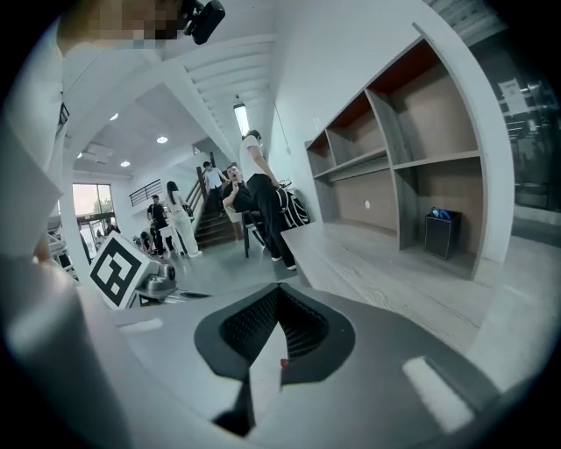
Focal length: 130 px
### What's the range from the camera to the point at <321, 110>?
728 mm or so.

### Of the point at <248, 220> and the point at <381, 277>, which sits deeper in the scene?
The point at <248, 220> is the farther one.

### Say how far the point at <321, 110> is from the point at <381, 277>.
It comes to 1008 mm.

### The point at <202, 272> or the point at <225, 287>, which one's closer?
The point at <225, 287>, by the look of it.

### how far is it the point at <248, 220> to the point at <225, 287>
Estimated: 891 mm.

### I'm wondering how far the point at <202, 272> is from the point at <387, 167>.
~2104 mm

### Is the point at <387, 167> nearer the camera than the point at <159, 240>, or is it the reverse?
The point at <387, 167> is in front.

